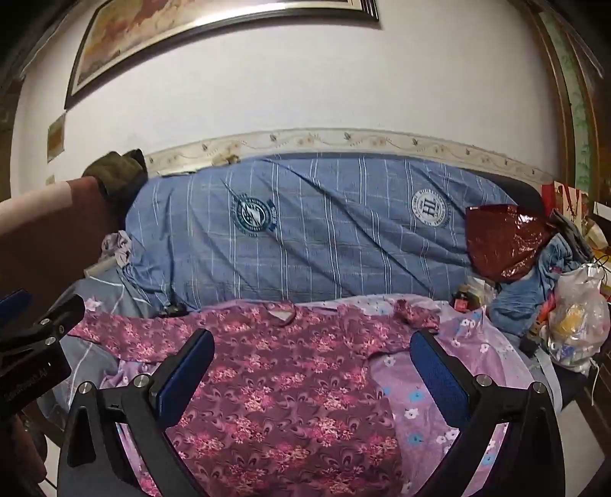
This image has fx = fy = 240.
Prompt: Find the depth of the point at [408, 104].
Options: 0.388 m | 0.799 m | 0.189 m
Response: 0.799 m

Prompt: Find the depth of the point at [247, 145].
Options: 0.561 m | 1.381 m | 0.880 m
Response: 0.880 m

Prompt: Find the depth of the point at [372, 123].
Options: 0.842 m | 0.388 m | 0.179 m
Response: 0.842 m

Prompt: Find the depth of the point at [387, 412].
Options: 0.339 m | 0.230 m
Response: 0.339 m

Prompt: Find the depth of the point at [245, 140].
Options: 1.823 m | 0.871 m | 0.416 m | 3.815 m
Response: 0.871 m

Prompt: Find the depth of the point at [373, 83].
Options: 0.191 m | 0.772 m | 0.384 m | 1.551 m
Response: 0.772 m

